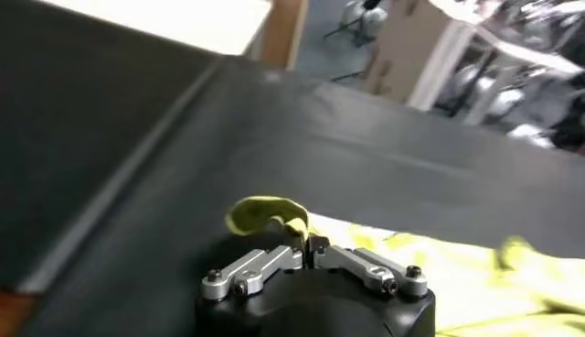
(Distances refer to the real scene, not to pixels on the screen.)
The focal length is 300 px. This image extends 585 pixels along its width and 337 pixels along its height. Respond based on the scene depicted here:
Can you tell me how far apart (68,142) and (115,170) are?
0.077m

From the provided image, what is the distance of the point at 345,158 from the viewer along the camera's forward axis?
1.543ft

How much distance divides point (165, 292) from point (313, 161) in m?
0.263

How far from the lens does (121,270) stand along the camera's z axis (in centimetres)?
27.0

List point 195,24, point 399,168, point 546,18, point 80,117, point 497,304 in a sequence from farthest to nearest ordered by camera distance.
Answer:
point 546,18, point 195,24, point 399,168, point 80,117, point 497,304

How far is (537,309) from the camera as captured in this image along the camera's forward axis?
0.300 meters

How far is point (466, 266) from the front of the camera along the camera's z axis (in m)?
0.330

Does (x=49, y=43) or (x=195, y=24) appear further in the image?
(x=195, y=24)

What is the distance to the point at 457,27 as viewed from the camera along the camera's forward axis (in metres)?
1.092

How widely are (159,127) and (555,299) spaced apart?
0.511 meters

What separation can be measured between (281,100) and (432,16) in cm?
101.0

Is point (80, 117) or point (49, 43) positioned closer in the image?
point (80, 117)

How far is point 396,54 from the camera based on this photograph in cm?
150.2

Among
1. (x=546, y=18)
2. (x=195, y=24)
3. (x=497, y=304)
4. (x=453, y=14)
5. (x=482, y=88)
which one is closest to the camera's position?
(x=497, y=304)

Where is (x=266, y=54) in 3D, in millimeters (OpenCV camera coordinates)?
(-105, -455, 1191)

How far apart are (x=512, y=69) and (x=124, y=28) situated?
1.613 meters

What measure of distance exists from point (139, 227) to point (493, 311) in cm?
35.8

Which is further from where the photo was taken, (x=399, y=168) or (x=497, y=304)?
(x=399, y=168)

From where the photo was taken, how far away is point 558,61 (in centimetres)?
132.5

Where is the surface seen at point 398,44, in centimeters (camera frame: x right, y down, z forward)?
(52.7, -62.2, 149.2)

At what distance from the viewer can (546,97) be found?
3.523m

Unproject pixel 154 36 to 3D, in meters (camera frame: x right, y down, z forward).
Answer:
(-0.286, -0.273, 0.613)

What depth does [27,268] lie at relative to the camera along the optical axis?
0.253 m
